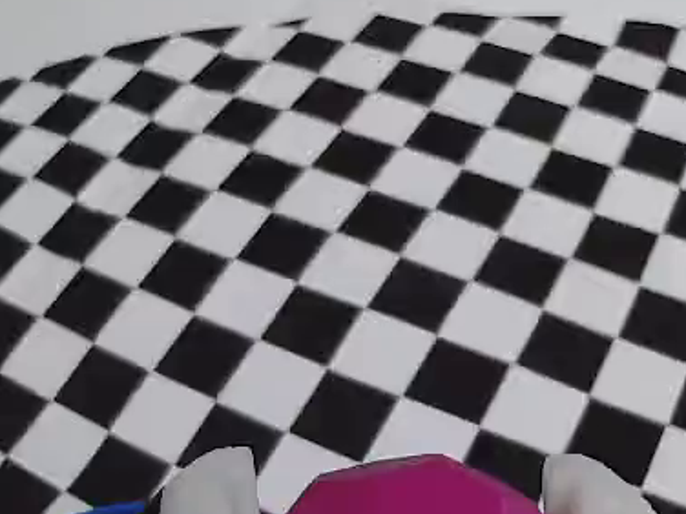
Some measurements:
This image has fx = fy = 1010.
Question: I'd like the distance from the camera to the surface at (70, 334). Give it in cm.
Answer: About 26.1 centimeters

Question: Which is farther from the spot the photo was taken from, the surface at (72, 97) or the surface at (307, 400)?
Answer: The surface at (72, 97)

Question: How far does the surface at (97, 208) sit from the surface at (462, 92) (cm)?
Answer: About 12.0 centimeters

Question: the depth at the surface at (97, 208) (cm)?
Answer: About 29.3 centimeters

